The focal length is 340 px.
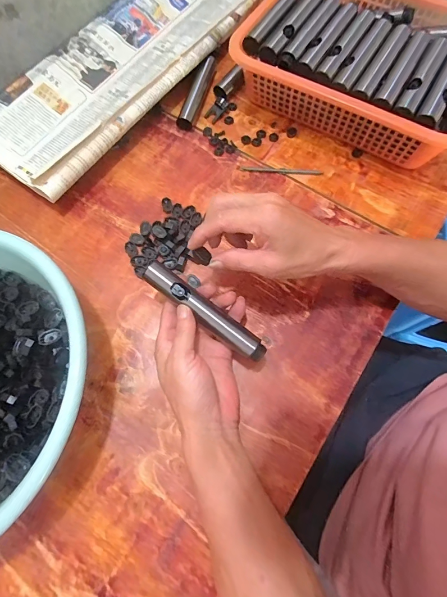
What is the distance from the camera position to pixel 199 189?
474 mm

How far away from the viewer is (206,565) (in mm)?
334

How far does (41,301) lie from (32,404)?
4.07 inches

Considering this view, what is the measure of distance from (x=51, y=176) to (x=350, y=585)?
0.597 metres

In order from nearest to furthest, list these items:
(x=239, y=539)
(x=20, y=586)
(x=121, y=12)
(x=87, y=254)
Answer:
(x=239, y=539)
(x=20, y=586)
(x=87, y=254)
(x=121, y=12)

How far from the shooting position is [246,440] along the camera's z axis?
0.369 m

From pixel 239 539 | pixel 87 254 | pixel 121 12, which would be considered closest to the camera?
pixel 239 539

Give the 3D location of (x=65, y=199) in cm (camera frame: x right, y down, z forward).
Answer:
(-22.7, -14.4, 46.3)

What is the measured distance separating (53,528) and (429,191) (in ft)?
1.969

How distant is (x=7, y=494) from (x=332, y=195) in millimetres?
494

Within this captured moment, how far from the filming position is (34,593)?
1.072ft

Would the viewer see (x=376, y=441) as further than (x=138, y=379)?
Yes

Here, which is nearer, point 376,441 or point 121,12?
point 376,441

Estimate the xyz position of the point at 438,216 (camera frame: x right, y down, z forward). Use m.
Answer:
(0.291, -0.114, 0.464)

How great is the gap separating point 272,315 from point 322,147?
27.9 centimetres

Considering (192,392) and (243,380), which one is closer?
(192,392)

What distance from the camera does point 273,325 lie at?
41.2cm

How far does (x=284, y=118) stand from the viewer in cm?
51.4

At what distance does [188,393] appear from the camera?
311 millimetres

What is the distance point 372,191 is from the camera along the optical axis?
476mm

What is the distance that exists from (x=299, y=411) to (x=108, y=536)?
222 mm

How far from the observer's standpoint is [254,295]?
1.382 feet

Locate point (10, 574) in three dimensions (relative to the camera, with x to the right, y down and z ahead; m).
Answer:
(-0.198, 0.254, 0.329)
